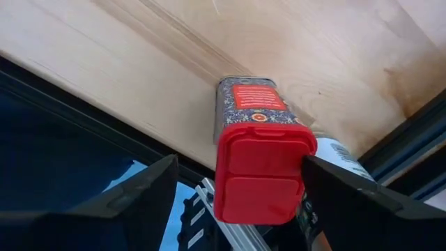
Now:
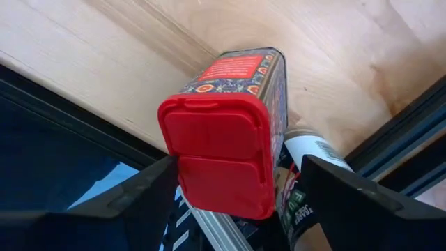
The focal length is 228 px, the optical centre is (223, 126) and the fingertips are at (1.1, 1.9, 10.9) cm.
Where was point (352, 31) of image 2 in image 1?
[364, 36]
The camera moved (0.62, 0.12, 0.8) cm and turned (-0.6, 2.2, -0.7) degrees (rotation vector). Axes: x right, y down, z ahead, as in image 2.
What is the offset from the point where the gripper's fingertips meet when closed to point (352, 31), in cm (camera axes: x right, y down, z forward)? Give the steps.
Same point in image 1: (364, 36)
Lens distortion: small
With the camera's turn undone = (364, 36) rotated by (0.6, -2.2, 0.7) degrees = (354, 37)
Shift in y = 37 - 31 = 6 px, too small to triangulate
Estimated depth ≈ 16.0 cm
Right of the camera ≈ 9.2 cm
Down from the camera ≈ -6.8 cm
Offset = (right, down, depth) - fingertips = (9.2, -6.8, 16.0) - (1.1, 1.9, 10.9) = (8.1, -8.7, 5.1) cm
Is that point where the fingertips would close? no
